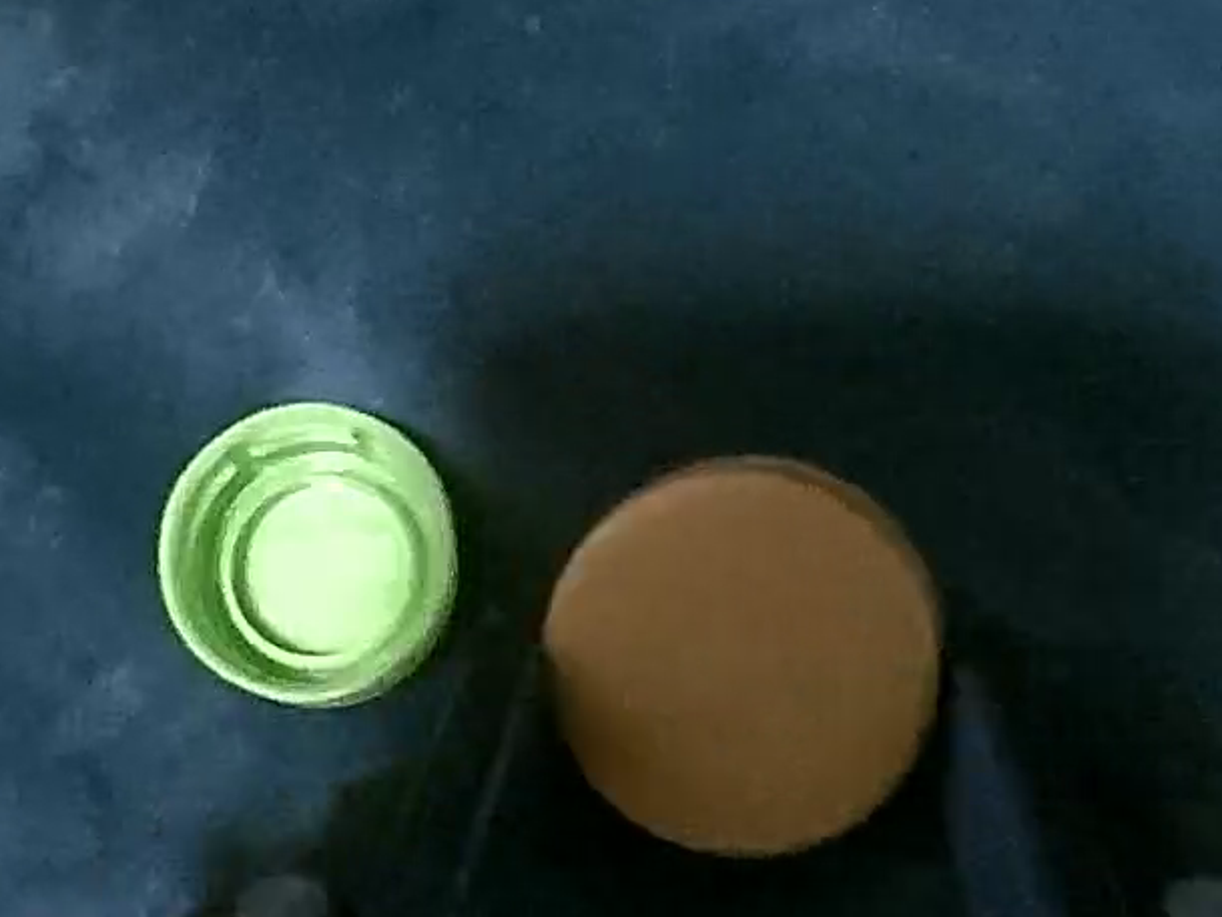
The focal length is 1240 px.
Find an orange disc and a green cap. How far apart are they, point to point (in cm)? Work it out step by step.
Orange disc: pixel (741, 655), depth ≈ 11.1 cm
Green cap: pixel (310, 554), depth ≈ 11.7 cm
Offset across the image ≈ 4.3 cm
Depth offset = 11.7 - 11.1 = 0.6 cm
Total distance = sqrt(offset across the image^2 + depth offset^2) = sqrt(4.3^2 + 0.6^2) = 4.3 cm
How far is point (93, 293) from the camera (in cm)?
13.3
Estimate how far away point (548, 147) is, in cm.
13.5
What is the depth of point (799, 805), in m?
0.109
